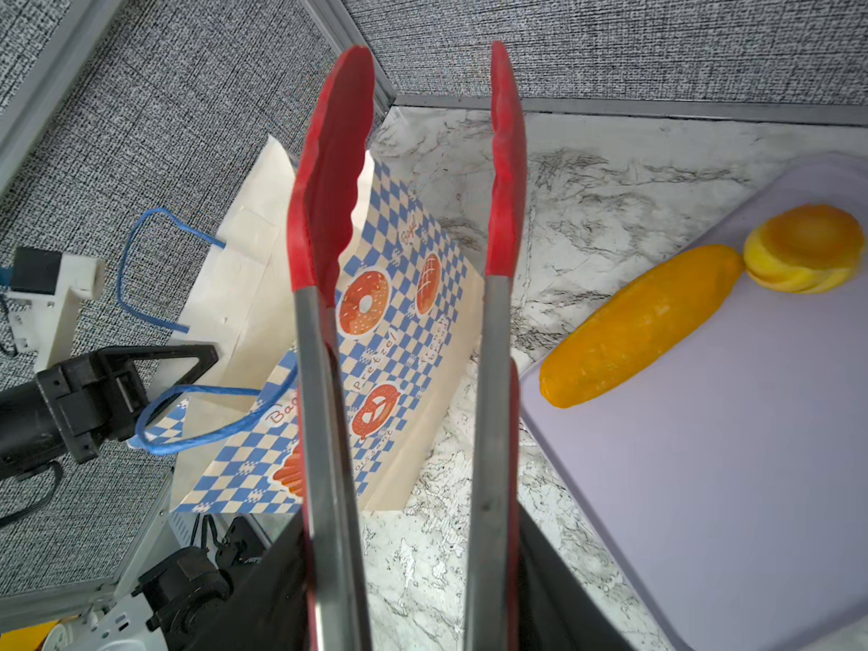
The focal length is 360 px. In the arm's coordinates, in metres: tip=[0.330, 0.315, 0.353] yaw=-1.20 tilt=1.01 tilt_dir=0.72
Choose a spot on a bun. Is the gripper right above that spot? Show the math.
Bun: at (803, 248)
Spot straight below the gripper: (408, 521)
Error right in the picture ≈ 0.216 m
Error up in the picture ≈ 0.175 m
Picture right, in the arm's axes = (cos(yaw), sin(yaw)) = (cos(-1.20), sin(-1.20)) = (0.362, -0.932)
Picture up, in the arm's axes = (-sin(yaw), cos(yaw)) = (0.932, 0.362)
Move = error right × picture right + error up × picture up = 0.216 × (0.362, -0.932) + 0.175 × (0.932, 0.362) = (0.241, -0.138) m
New position = tip + move = (0.330, 0.315) + (0.241, -0.138) = (0.571, 0.177) m
Distance to move = √(0.241² + (-0.138)²) = 0.278 m
Lined up (within 0.02 m)? 0.278 ≥ 0.02, so no
